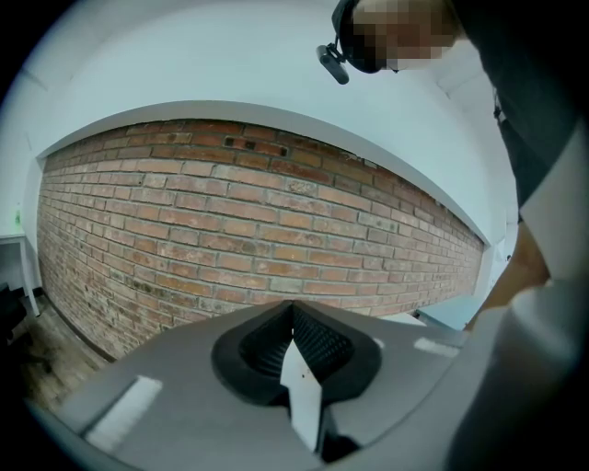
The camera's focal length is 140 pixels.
- Of the two, the spot at (339, 139) and the spot at (381, 211), which one is farther back? Answer in a sentence.
- The farther one is the spot at (381, 211).
- What depth would a depth sensor at the camera report for the spot at (322, 347)? Answer in a sentence.
- It's about 0.06 m away.
- Depth comparison between the spot at (415, 189) and the spot at (231, 232): which is farther? Answer in a sentence.
- It's the spot at (415, 189).
- Now find how far the spot at (415, 189) is from the spot at (368, 126). Tell me briefly.
- ~0.47 m
- Along the viewing direction, how far away is the spot at (368, 126)? Tell me briefly.
- Somewhere near 0.34 m.
- Can you tell how far the spot at (402, 316) is from the camera? Answer in a sentence.
- I'd say 0.57 m.
